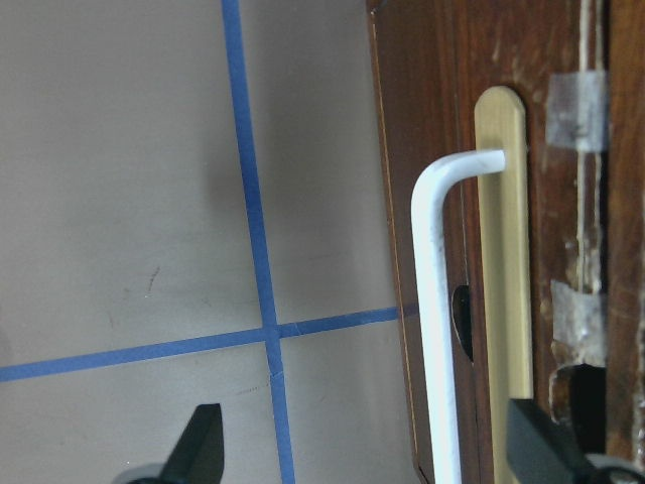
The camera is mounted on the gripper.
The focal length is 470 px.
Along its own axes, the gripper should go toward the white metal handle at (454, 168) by 31 mm to the right and 82 mm up.
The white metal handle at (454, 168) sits 156 mm from the camera.
